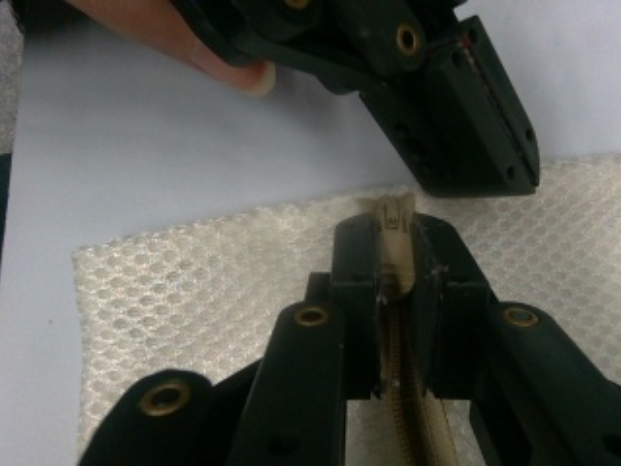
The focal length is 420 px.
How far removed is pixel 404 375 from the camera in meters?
0.09

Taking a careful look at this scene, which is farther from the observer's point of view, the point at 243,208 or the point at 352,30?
the point at 243,208

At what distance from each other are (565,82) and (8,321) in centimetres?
18.1

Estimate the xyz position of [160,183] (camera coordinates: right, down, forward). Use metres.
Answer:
(-0.045, -0.015, 0.131)

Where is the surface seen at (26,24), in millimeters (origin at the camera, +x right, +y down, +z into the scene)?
(-98, -73, 156)

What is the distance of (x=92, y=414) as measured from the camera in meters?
0.11

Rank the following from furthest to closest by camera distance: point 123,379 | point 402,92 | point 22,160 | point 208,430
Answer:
point 22,160
point 123,379
point 402,92
point 208,430

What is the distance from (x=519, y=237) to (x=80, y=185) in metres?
0.13

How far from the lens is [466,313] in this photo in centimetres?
6.7

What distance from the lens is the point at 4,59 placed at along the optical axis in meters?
0.99

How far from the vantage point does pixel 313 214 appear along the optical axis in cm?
12.1

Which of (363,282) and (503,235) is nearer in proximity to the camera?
(363,282)

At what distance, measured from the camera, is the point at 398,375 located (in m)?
0.09

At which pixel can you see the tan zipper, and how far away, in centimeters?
(394, 257), 9.2 centimeters

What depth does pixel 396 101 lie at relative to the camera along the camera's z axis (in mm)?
84

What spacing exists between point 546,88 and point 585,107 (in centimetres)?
1.3

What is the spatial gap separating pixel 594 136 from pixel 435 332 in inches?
3.76

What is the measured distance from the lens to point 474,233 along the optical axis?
0.12 meters
